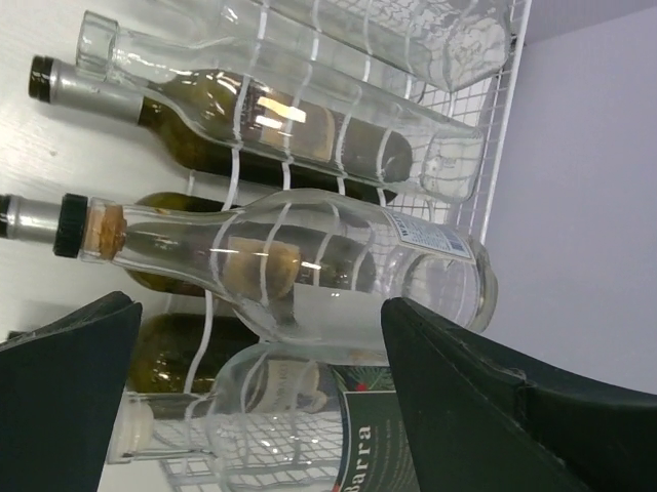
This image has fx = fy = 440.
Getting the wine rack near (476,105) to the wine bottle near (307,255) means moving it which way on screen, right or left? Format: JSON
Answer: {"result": "left"}
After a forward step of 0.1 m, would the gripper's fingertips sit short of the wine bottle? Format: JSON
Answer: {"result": false}
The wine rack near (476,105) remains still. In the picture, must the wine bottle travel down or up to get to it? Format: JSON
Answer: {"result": "up"}
